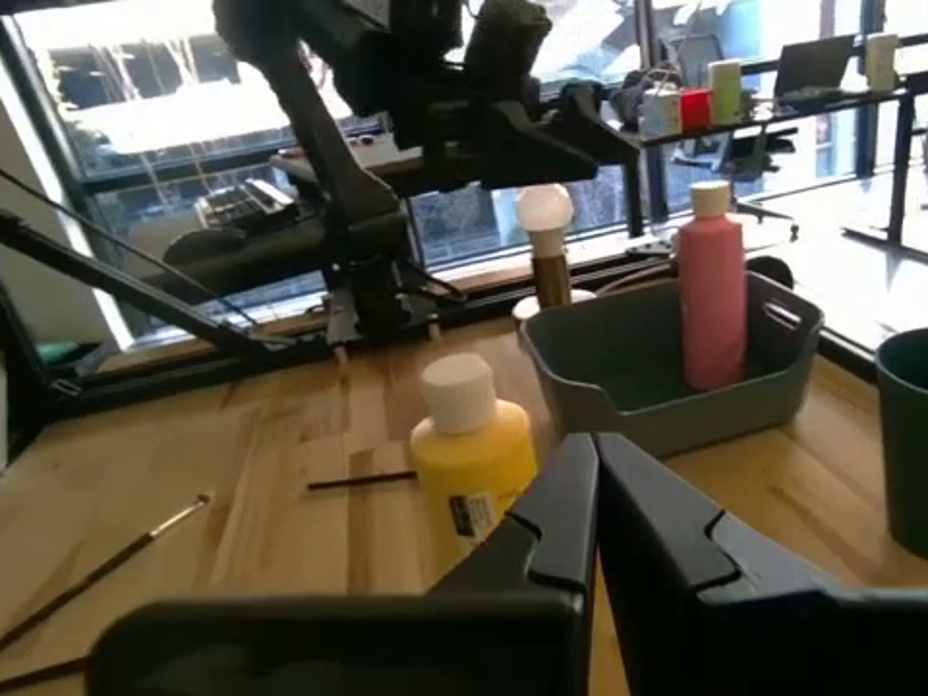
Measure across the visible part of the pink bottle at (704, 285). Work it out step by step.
Physical span ≈ 4.8 cm
Edges: (681, 287), (745, 283)
Span in the image = √((745 - 681)² + (287 - 283)²) = 64 px
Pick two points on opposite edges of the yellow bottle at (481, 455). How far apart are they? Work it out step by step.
Physical span ≈ 4.6 cm
Edges: (419, 470), (532, 444)
Span in the image = √((532 - 419)² + (470 - 444)²) = 116 px
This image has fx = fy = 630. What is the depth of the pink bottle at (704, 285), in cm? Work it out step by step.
Depth = focal length · physical span / span in the image = 630 · 4.8 / 64 = 47.2 cm
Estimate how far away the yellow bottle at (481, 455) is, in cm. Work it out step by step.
Depth = focal length · physical span / span in the image = 630 · 4.6 / 116 = 25.0 cm
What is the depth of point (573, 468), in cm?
8.8
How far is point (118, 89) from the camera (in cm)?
303.5
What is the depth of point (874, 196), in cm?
366.4
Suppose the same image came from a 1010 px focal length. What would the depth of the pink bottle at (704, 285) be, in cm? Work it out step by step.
Depth = focal length · physical span / span in the image = 1010 · 4.8 / 64 = 75.8 cm
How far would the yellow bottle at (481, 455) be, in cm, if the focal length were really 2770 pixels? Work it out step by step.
Depth = focal length · physical span / span in the image = 2770 · 4.6 / 116 = 109.8 cm
